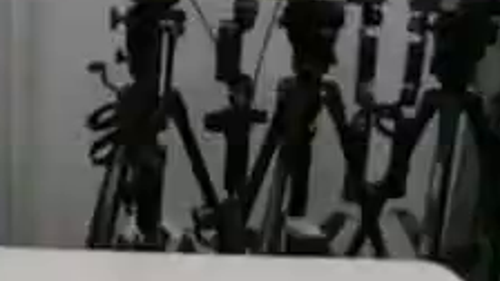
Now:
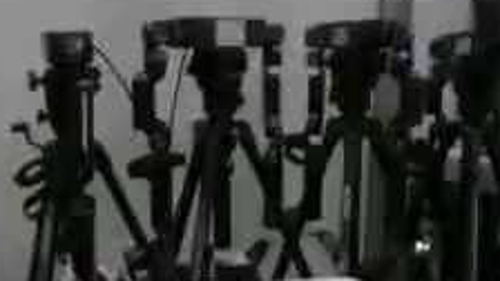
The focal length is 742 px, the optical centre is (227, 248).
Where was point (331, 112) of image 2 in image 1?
[429, 83]
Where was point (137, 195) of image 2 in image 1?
[211, 150]
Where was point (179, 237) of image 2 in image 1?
[252, 200]
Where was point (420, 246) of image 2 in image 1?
out of view
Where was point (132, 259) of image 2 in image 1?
[200, 218]
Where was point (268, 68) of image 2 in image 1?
[366, 28]
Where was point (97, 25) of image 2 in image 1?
out of view
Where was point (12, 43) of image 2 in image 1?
out of view
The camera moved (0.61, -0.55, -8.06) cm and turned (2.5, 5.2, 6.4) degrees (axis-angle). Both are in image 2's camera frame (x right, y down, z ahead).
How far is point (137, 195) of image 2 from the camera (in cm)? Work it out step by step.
Match in image 1: (211, 150)
Lens distortion: small
Corrected for the turn = (211, 150) rotated by (-2.5, -5.2, -6.4) degrees = (135, 188)
Disparity in y = 188 − 195 = -7 px, too small to triangulate
Depth by eye ≈ 162.2 cm
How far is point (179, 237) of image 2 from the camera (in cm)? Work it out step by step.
Match in image 1: (252, 200)
Lens distortion: small
Corrected for the turn = (252, 200) rotated by (-2.5, -5.2, -6.4) degrees = (181, 234)
Disparity in y = 234 − 237 = -3 px, too small to triangulate
Depth by eye ≈ 131.5 cm
